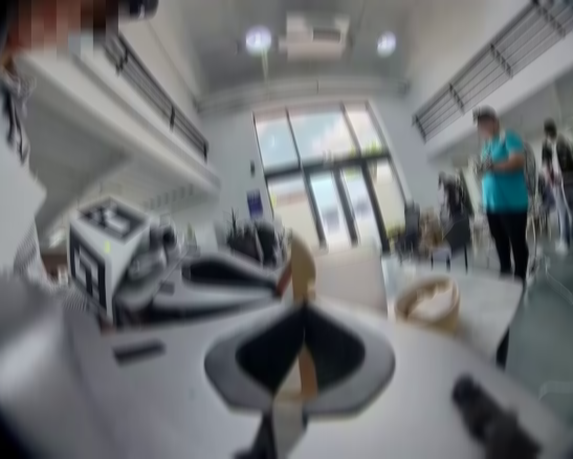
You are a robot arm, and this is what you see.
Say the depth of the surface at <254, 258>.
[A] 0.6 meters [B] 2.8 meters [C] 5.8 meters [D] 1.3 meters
B
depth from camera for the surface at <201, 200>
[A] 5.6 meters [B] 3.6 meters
B
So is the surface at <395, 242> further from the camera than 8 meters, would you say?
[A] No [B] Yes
A
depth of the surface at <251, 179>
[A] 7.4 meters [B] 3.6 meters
B
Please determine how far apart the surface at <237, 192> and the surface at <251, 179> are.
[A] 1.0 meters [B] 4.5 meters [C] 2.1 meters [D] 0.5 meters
D
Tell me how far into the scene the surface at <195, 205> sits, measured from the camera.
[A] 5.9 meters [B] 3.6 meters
B
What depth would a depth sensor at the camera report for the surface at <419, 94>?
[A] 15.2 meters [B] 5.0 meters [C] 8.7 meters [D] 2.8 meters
D
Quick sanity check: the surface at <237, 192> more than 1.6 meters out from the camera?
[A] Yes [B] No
A
